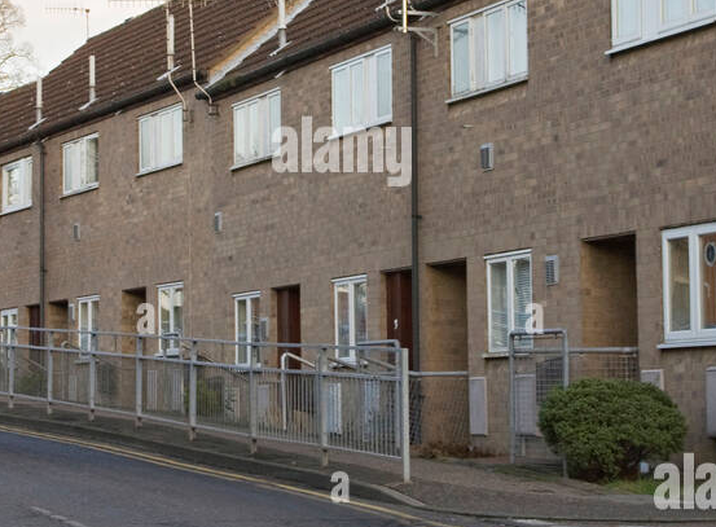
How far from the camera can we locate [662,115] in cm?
2188

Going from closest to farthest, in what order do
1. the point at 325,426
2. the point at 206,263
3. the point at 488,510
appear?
1. the point at 488,510
2. the point at 325,426
3. the point at 206,263

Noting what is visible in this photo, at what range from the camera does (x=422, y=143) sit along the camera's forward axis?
27004 millimetres

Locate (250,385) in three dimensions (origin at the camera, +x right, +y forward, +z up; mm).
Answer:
(-1294, 23147, -1464)

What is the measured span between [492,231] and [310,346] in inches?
185

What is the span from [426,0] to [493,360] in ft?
17.3

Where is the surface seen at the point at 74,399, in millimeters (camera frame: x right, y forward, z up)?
(-4217, 28576, -2021)

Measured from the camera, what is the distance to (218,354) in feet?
107

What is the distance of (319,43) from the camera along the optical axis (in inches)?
1172

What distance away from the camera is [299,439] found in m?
22.3

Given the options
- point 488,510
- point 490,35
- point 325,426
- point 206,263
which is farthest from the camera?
point 206,263

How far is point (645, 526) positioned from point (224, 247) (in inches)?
662

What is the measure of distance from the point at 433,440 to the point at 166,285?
11338 millimetres

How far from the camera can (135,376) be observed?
86.9ft

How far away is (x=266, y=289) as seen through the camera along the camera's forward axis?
31.6 metres

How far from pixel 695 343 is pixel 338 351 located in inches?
336

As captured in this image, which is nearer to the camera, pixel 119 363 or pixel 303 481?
pixel 303 481

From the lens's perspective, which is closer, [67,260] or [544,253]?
[544,253]

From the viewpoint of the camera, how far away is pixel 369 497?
19.2m

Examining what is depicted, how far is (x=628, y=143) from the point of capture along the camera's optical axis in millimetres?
22482

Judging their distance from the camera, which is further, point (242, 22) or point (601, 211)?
point (242, 22)

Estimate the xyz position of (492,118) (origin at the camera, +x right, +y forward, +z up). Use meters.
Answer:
(1.78, 25.33, 1.92)

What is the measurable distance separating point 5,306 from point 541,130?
2112cm
